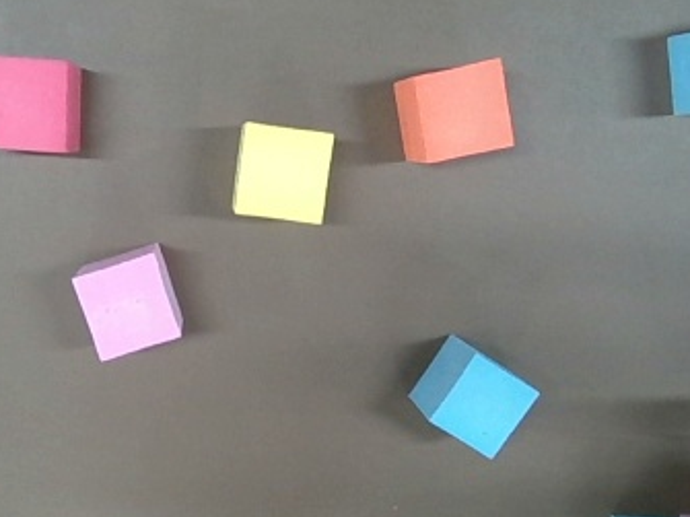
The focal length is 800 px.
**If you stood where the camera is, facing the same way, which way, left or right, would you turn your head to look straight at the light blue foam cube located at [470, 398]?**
right

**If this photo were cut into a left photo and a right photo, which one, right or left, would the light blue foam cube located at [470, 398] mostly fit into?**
right

